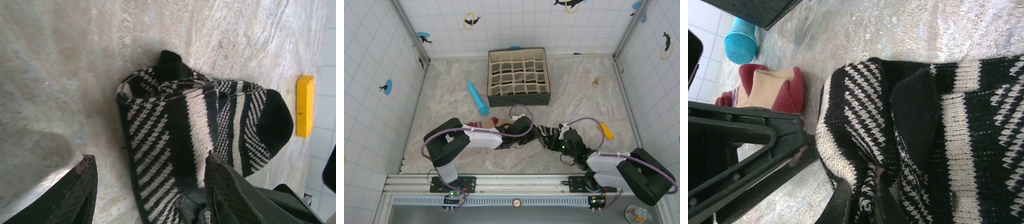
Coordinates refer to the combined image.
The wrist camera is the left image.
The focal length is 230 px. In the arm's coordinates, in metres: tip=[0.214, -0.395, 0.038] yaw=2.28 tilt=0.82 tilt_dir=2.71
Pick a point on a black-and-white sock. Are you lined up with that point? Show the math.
Black-and-white sock: pixel (195, 122)
Going straight down, the gripper lands at: (109, 145)
Error right in the picture ≈ 0.025 m
Error up in the picture ≈ 0.014 m
Picture right, in the arm's axes = (cos(yaw), sin(yaw)) = (cos(2.28), sin(2.28)) = (-0.651, 0.759)
Picture up, in the arm's axes = (-sin(yaw), cos(yaw)) = (-0.759, -0.651)
Move = error right × picture right + error up × picture up = 0.025 × (-0.651, 0.759) + 0.014 × (-0.759, -0.651) = (-0.027, 0.010) m
Goal = tip + move = (0.214, -0.395) + (-0.027, 0.010) = (0.187, -0.385) m
Length of the move = √((-0.027)² + 0.010²) = 0.029 m
Lined up (within 0.02 m)? 0.029 ≥ 0.02, so no
